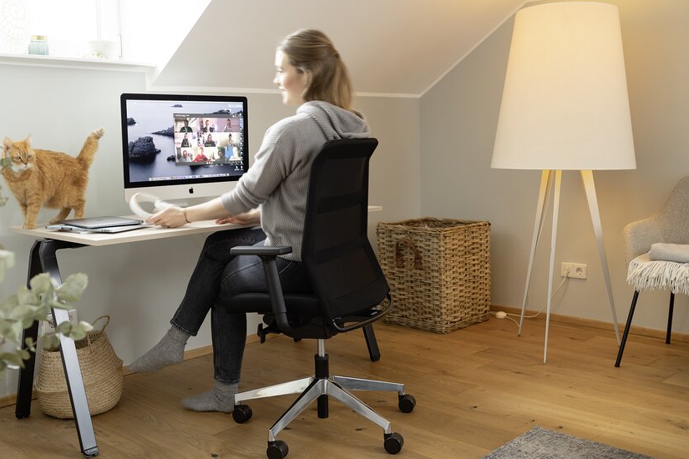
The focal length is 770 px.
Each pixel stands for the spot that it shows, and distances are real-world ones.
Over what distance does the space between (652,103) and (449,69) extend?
111cm

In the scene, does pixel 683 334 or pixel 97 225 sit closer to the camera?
pixel 97 225

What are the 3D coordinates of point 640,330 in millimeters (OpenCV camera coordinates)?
(1394, 477, 3627)

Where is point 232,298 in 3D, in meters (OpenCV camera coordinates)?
(-0.34, 0.21, 2.36)

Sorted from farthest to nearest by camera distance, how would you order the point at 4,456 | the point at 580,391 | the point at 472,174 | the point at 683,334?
the point at 472,174 > the point at 683,334 > the point at 580,391 > the point at 4,456

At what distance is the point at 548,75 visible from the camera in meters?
3.13

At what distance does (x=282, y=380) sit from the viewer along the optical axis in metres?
3.01

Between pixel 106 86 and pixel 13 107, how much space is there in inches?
15.1

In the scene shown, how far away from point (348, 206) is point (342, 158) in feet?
0.60

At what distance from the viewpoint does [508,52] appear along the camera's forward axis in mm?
3988

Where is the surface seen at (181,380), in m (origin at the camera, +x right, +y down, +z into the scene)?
(-0.65, 0.60, 3.04)

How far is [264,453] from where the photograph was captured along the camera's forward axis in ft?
7.62

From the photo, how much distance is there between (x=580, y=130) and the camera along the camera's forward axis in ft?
10.2

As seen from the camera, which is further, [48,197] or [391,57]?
[391,57]

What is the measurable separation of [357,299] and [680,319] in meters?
1.92

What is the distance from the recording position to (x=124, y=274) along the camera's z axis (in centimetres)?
310

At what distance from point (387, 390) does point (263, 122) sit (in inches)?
58.4

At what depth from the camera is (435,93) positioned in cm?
427

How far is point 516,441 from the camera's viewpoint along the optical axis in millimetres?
2362

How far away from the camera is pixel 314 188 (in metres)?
2.13

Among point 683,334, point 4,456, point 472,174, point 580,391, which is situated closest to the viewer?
point 4,456

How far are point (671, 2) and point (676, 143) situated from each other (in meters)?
0.62

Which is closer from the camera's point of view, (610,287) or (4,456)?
(4,456)
